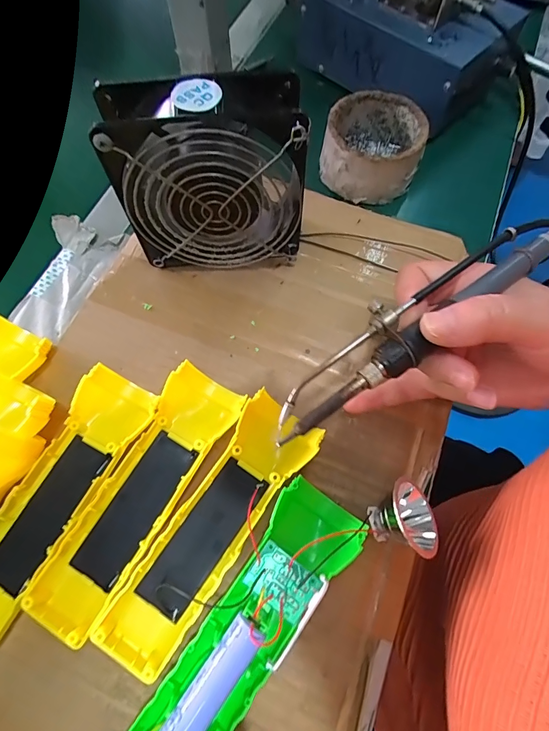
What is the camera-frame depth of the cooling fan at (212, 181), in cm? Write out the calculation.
Edges: (89, 137), (309, 137)
True span parallel to the image plane ≈ 15.3 cm
Span in pixels = 309 − 89 = 220 px
Focal length ≈ 390 px
Distance = focal length × true span ÷ span in pixels = 390 × 15.3 ÷ 220 = 27.1 cm
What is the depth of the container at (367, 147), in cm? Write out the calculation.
Edges: (373, 90), (373, 205)
True span parallel to the image plane ≈ 10.2 cm
Span in pixels = 205 − 90 = 115 px
Distance = focal length × true span ÷ span in pixels = 390 × 10.2 ÷ 115 = 34.6 cm
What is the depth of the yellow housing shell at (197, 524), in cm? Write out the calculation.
Edges: (277, 404), (103, 652)
True span parallel to the image plane ≈ 18.0 cm
Span in pixels = √((277 − 103)² + (652 − 404)²) = 303 px
Distance = focal length × true span ÷ span in pixels = 390 × 18.0 ÷ 303 = 23.2 cm
